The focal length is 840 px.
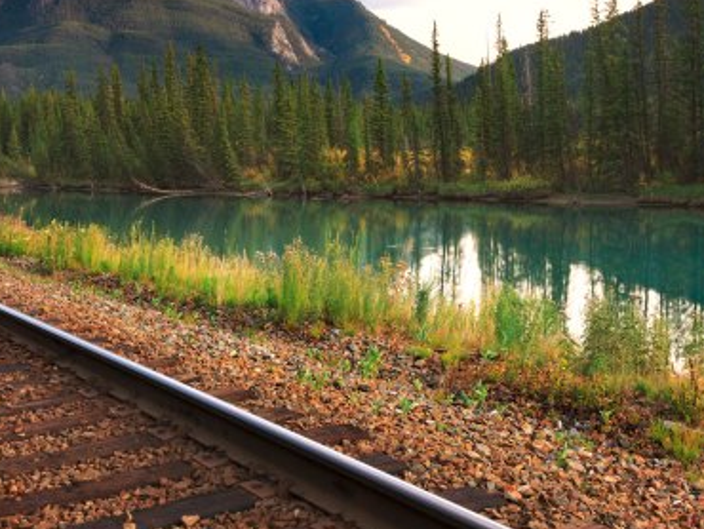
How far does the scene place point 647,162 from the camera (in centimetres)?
7265

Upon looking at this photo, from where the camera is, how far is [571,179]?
243 ft

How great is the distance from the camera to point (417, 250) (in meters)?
34.5

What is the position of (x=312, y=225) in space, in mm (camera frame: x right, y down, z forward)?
(-2120, -2103, 44897)

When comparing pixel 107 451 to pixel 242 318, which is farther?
pixel 242 318

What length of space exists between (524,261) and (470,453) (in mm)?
27295

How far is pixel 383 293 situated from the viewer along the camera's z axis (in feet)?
38.4

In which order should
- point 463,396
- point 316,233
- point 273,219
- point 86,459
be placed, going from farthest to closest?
1. point 273,219
2. point 316,233
3. point 463,396
4. point 86,459

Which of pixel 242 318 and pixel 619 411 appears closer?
pixel 619 411

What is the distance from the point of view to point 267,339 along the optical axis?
9524 mm

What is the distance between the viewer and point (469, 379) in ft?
26.3

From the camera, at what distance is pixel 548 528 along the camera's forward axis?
12.9 ft

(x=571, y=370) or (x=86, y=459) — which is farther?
(x=571, y=370)

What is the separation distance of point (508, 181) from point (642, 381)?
6784 centimetres

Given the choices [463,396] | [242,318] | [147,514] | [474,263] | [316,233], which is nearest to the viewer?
[147,514]

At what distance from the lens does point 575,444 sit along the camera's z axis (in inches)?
235

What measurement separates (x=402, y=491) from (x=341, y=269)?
8149mm

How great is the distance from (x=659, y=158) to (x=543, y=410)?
70.6m

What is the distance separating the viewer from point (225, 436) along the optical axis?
15.4ft

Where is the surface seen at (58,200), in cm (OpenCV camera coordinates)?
(-2726, -586, 7543)

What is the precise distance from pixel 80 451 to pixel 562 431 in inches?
144

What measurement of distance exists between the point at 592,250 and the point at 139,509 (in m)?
33.9

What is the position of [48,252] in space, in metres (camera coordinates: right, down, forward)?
(-6.18, -0.24, 16.63)
